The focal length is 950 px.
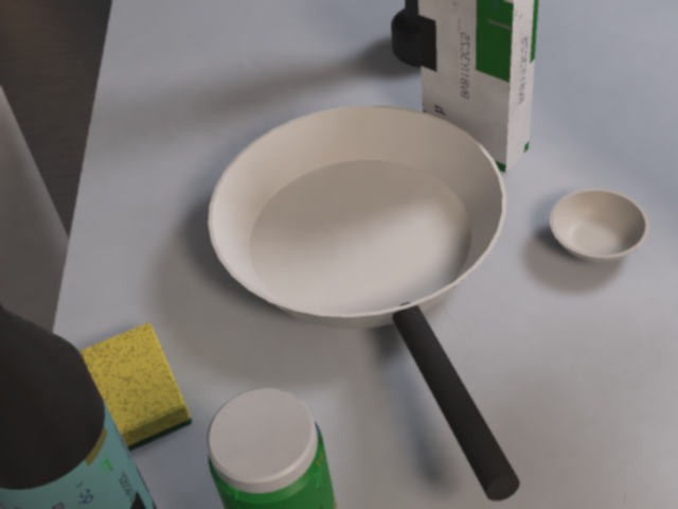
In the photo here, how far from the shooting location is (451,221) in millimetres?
796

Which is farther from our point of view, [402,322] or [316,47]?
[316,47]

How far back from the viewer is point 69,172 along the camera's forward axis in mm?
2287

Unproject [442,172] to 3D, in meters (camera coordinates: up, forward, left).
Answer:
(0.072, 0.828, -0.090)

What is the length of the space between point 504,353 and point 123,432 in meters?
0.28

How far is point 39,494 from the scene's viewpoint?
499 mm

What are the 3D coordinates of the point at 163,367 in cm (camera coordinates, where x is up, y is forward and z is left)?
(-8.3, 69.5, 12.8)

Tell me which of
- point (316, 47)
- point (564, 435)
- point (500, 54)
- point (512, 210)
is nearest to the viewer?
point (564, 435)

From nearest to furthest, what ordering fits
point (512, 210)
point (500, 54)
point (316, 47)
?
point (500, 54), point (512, 210), point (316, 47)

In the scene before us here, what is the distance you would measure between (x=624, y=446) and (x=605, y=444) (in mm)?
13

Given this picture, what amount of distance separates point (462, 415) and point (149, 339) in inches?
9.89

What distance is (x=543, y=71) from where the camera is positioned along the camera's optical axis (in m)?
0.93

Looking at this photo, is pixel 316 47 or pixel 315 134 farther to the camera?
pixel 316 47

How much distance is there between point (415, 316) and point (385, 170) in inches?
8.14

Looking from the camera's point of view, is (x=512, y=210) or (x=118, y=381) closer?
(x=118, y=381)

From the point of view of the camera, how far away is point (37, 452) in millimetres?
475

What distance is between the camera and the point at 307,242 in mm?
796

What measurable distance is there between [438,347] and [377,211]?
0.631ft

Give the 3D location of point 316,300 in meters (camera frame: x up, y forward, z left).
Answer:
(-0.036, 0.752, 0.018)

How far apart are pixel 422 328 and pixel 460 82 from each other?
0.24 m

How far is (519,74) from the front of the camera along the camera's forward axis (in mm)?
769

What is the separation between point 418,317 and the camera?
2.222ft

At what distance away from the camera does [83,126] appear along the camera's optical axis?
240.1 centimetres
